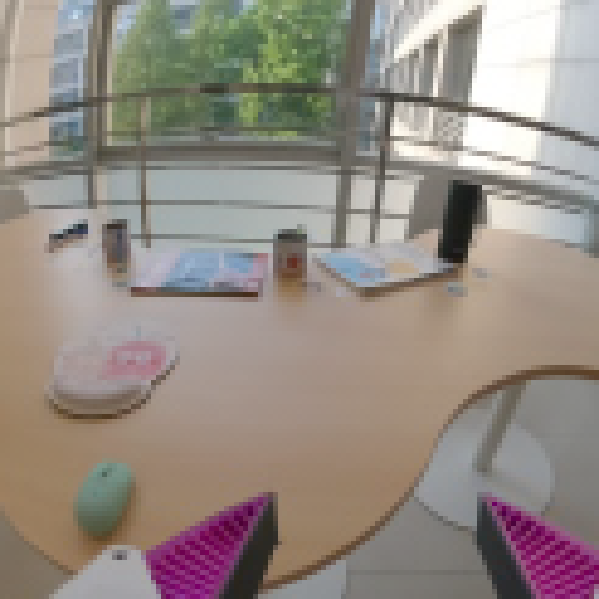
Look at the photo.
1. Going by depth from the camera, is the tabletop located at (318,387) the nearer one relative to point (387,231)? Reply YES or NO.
YES.
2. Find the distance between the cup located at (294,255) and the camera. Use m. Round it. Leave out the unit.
0.9
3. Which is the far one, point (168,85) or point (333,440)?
point (168,85)
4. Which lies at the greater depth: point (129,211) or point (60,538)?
point (129,211)
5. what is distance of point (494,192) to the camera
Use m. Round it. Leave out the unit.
2.2
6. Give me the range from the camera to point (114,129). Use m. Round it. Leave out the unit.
2.3
